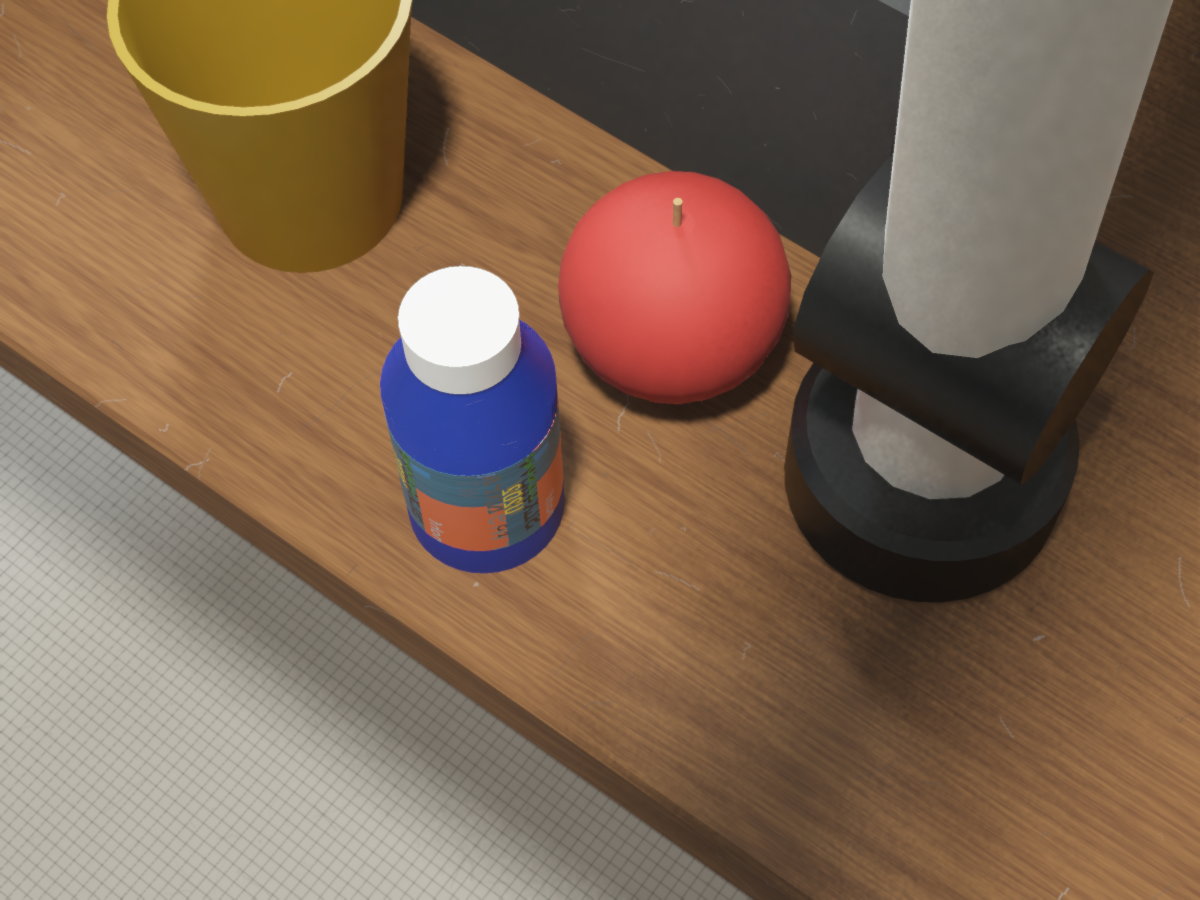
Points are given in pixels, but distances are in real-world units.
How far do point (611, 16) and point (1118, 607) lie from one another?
0.768 ft

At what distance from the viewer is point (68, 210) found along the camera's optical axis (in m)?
0.589

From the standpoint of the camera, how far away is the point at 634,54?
55.9 cm

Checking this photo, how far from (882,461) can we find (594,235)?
0.104 meters

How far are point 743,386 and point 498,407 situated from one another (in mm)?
120

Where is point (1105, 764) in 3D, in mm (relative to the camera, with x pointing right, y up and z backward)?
(139, -86, -491)

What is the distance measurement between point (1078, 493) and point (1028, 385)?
122 millimetres

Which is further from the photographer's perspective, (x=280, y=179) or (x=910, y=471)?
(x=280, y=179)

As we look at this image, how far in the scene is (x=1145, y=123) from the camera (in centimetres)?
60.1

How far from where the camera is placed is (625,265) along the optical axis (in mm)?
502

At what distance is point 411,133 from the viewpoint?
1.979ft

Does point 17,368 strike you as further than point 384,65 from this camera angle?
Yes

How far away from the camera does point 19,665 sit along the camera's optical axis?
1505mm

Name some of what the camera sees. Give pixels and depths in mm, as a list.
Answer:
- cup [287, 156]: 510 mm

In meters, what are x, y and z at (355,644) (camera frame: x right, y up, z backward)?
(-0.207, -0.165, -1.511)

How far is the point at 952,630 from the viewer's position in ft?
1.676

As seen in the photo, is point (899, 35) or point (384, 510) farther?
point (384, 510)

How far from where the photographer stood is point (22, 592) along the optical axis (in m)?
1.539
